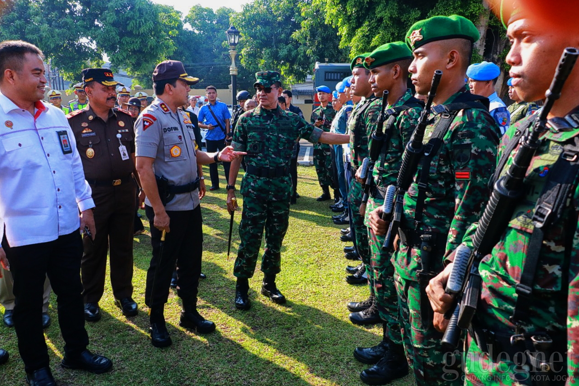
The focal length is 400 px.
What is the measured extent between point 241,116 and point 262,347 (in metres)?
2.34

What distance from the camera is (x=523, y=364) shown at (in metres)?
1.34

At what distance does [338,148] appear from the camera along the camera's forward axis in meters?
7.14

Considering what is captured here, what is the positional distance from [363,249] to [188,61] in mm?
49558

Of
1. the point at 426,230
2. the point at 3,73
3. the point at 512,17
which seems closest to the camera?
the point at 512,17

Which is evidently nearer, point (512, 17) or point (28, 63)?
point (512, 17)

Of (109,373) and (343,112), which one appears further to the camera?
(343,112)

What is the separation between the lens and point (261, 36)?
3062cm

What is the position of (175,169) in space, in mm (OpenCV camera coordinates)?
(-1008, -212, 3513)

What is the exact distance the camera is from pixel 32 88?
9.51ft

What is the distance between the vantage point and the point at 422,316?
2.12m

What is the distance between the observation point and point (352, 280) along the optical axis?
4722 mm

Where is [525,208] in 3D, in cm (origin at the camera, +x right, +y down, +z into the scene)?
(80, 5, 134)

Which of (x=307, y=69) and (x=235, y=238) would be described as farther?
(x=307, y=69)

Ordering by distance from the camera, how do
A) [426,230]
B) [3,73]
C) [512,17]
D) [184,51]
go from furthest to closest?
1. [184,51]
2. [3,73]
3. [426,230]
4. [512,17]

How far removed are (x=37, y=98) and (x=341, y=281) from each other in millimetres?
3594

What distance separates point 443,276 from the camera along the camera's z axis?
1688mm

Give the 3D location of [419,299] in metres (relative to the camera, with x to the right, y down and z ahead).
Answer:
(0.71, 0.58, 2.15)

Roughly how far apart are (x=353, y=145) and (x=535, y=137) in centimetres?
310

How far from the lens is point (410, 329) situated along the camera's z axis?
2230mm

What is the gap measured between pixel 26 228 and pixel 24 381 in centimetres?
126

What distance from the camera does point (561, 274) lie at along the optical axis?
48.3 inches

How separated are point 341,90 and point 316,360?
5.94 metres
